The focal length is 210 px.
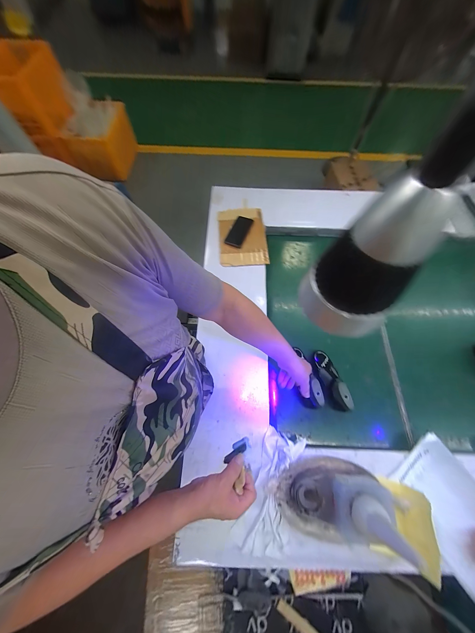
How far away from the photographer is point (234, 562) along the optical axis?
51.4cm

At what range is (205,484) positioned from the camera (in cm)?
36.6

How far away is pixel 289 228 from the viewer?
3.243ft

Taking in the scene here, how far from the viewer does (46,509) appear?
0.175 meters

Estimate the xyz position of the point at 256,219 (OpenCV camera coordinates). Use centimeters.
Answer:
(8.8, -45.5, 99.5)

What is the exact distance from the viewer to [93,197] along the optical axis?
0.191 metres

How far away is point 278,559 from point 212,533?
0.171 meters

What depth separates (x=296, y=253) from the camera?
963 millimetres

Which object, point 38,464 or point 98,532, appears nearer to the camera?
point 38,464

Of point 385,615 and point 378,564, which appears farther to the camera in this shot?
point 385,615

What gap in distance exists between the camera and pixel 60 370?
0.160 m

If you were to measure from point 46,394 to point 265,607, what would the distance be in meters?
0.870

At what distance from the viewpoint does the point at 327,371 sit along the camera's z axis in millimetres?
697

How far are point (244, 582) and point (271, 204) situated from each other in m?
1.508

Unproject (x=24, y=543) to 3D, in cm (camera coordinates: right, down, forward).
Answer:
(-17.4, 18.5, 17.3)

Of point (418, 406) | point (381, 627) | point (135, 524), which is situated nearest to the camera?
point (135, 524)

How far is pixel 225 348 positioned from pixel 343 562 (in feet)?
2.034

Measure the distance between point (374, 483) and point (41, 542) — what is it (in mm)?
637

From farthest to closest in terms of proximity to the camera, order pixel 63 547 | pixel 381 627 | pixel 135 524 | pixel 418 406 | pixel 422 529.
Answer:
pixel 381 627
pixel 418 406
pixel 422 529
pixel 135 524
pixel 63 547

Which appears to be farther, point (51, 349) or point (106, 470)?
point (106, 470)

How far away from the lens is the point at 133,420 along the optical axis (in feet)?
0.768

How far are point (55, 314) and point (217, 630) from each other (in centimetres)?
99.8

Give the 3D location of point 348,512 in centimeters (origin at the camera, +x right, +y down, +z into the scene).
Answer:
(24.4, 43.1, 46.6)
